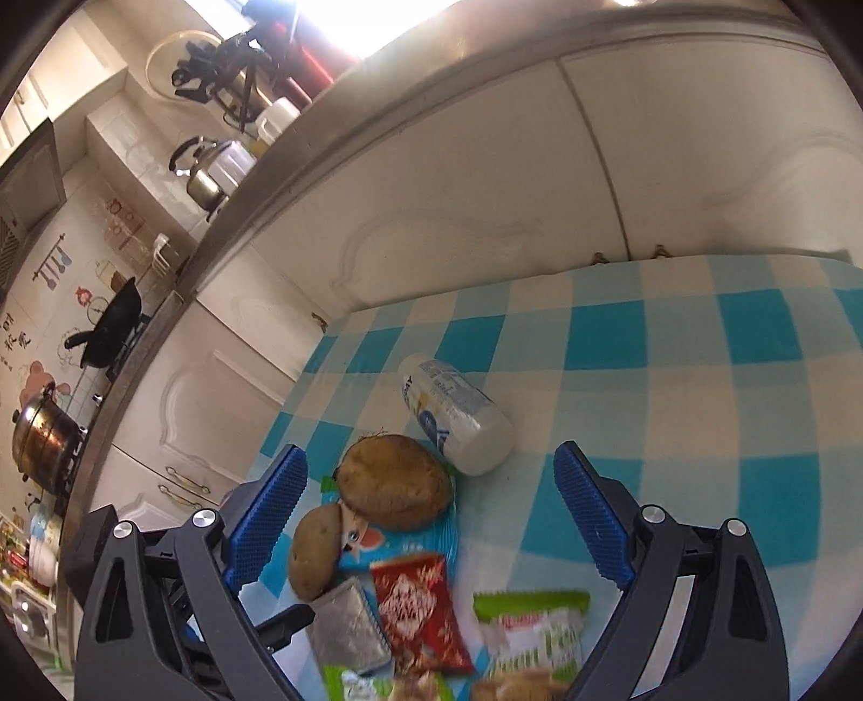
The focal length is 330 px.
[request] Sweeping your gaze from the left side of the picture, which of the blue wrapper or the green-white packet at (x=528, y=629) would you notice later?
[reply] the green-white packet
[request] If this photo were mirrored left-to-right, would the green-white packet at (x=528, y=629) then appear to the right of the potato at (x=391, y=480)?
[reply] no
[request] Scanning the photo from top to bottom, do you reach the potato before the green-white packet at (x=528, y=629)?
[reply] yes
